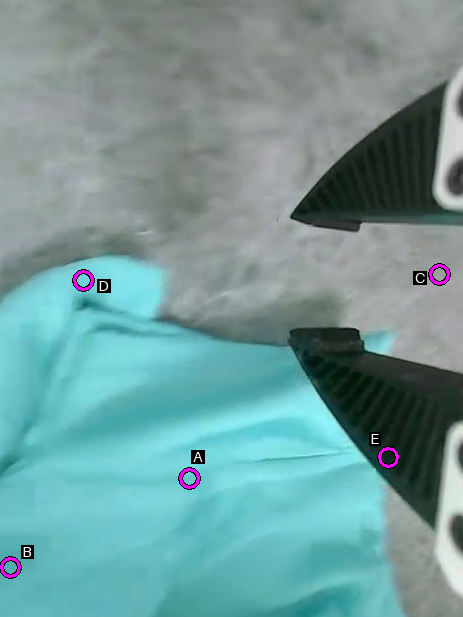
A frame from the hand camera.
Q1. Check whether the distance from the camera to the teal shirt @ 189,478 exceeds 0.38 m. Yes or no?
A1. no

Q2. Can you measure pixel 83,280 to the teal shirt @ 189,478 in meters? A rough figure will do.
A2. 0.08 m

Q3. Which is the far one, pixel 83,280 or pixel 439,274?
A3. Pixel 439,274 is the more distant one.

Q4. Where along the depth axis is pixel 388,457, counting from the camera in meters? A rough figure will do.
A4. Roughly 0.09 m.

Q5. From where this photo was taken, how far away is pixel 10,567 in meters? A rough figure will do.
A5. Its depth is about 0.14 m.

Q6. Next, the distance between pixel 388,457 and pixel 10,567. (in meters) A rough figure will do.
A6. That's roughly 0.12 m.

